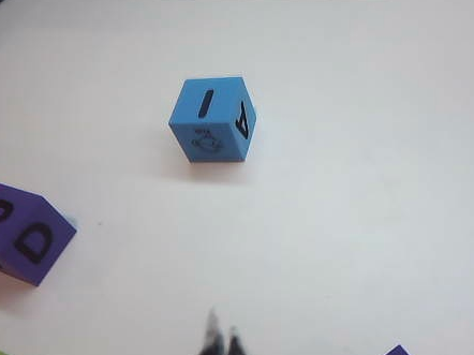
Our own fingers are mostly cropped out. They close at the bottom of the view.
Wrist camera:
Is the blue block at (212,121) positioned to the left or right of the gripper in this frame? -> left
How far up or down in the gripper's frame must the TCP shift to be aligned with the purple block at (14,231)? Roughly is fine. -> down by 14cm
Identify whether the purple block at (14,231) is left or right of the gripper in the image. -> left
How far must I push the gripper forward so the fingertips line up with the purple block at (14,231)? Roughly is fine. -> ~20cm
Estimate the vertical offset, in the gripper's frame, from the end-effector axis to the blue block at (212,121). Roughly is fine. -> down by 9cm
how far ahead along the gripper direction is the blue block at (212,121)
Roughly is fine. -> ~27cm
